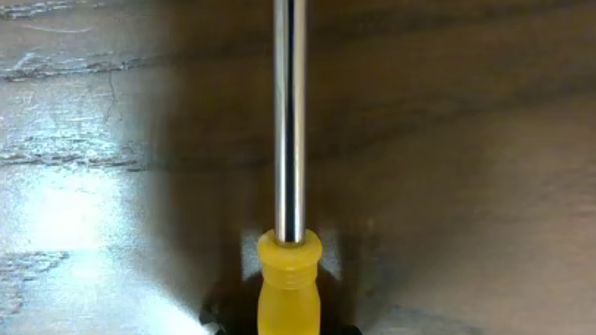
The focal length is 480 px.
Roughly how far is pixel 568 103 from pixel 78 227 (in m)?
0.085

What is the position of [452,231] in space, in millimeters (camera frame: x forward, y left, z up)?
(87, -28, -12)

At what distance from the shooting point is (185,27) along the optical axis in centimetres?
6.9

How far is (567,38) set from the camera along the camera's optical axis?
0.244 ft

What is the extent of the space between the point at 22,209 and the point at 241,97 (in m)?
0.042

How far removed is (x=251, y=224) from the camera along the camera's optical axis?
8.3cm

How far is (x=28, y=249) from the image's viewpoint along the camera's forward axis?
0.082m

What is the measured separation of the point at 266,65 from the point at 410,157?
1.12 inches

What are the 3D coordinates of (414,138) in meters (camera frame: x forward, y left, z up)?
(0.079, -0.019, 0.005)

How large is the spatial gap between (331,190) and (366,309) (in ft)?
0.090

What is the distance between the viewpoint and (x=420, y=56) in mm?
74

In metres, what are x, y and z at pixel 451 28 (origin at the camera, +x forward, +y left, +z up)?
(0.072, -0.023, 0.021)

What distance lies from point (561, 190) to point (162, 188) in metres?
0.069

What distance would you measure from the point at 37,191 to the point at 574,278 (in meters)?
0.100

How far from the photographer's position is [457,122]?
7.9cm

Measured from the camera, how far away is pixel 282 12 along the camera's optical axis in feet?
0.227

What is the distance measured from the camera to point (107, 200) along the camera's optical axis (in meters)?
0.079

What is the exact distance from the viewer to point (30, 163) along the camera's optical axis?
2.98 inches
